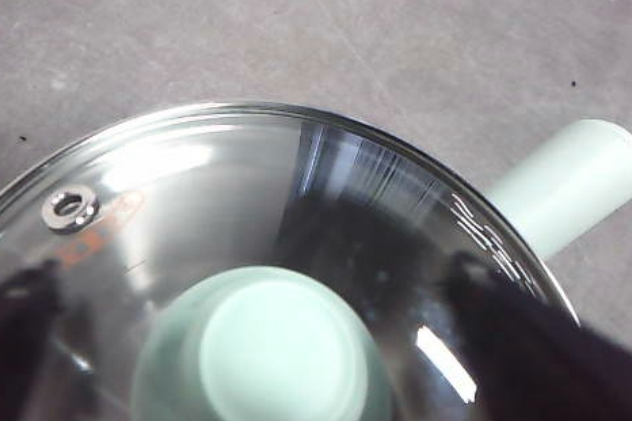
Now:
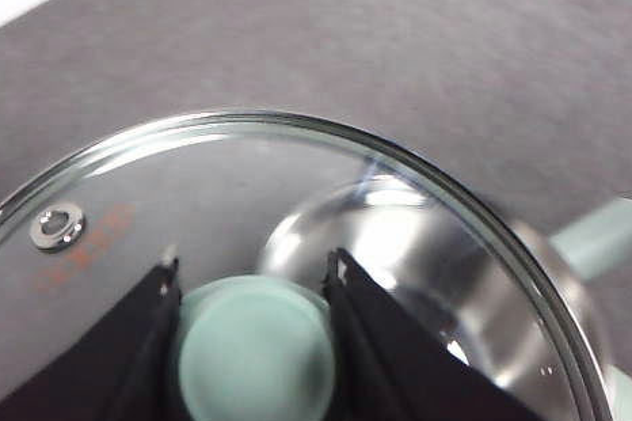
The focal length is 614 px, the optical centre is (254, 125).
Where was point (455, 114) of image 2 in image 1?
[329, 15]
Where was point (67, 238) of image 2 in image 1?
moved
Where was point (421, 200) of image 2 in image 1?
moved
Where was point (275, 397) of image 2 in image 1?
moved
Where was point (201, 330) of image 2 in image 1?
moved
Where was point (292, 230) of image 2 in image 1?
moved
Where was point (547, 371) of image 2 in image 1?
moved
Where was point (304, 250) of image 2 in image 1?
moved
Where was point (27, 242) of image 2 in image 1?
moved
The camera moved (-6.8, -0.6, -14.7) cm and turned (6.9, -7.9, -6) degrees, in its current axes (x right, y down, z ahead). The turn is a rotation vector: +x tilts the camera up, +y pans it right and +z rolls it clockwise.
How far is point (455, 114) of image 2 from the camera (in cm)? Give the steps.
Match in image 1: (329, 15)
Lens distortion: small
Corrected for the turn = (329, 15) rotated by (-6.9, 7.9, 6) degrees = (423, 101)
Parallax in x = 423 - 455 = -32 px
Pixels from centre = 423 - 254 = 169 px
Depth = (focal length * move right - pixels from centre * move ahead) / parallax = (614 * (-6.8) - 169 * (-14.7)) / (-32) = (-4175.2 - (-2484.3)) / (-32) = -1690.9 / (-32) = 52.8 cm
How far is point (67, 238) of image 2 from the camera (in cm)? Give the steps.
Match in image 1: it moved, so can't triangulate
Depth by eye ~ 14.8 cm
